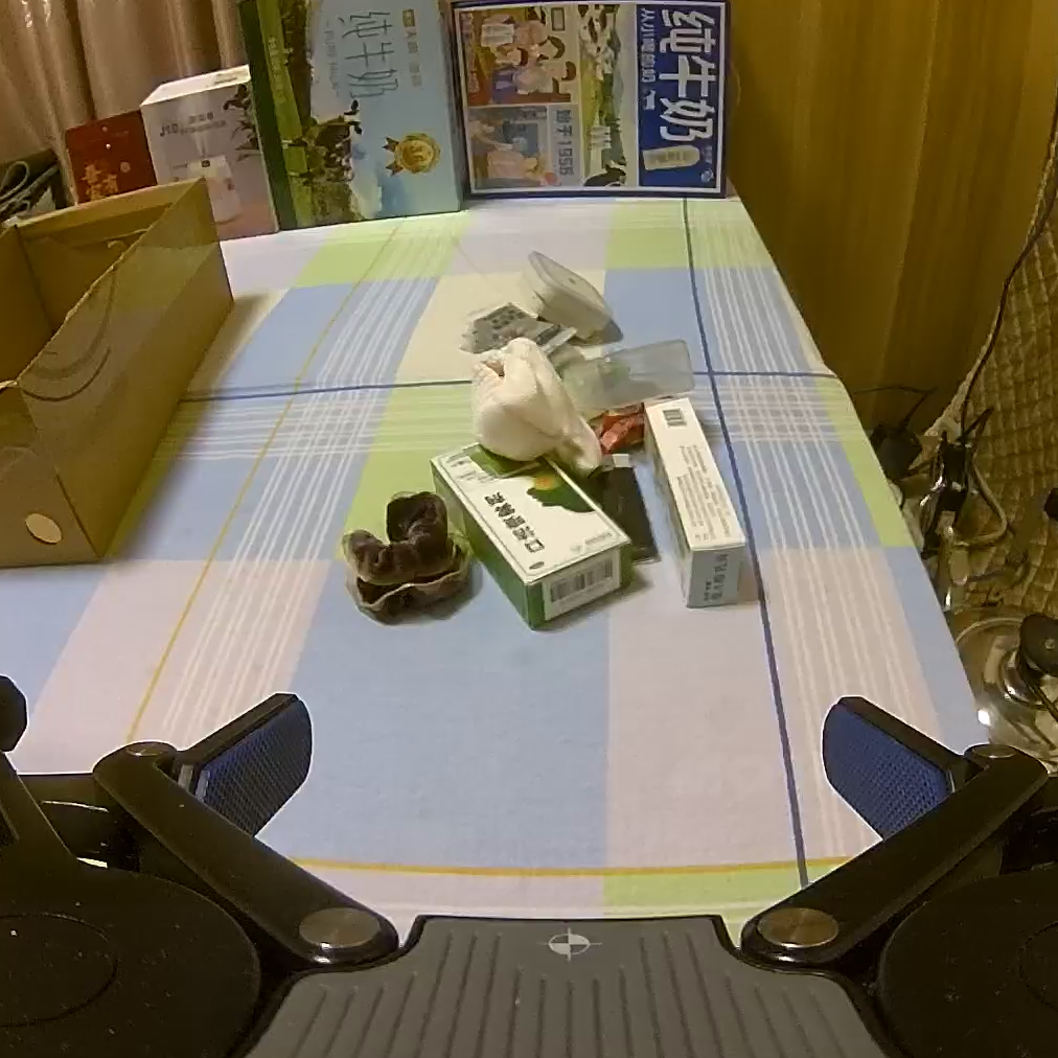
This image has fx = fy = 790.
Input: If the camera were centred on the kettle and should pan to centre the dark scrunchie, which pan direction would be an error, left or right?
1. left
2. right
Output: 2. right
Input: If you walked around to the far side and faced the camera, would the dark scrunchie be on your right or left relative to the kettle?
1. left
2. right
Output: 2. right
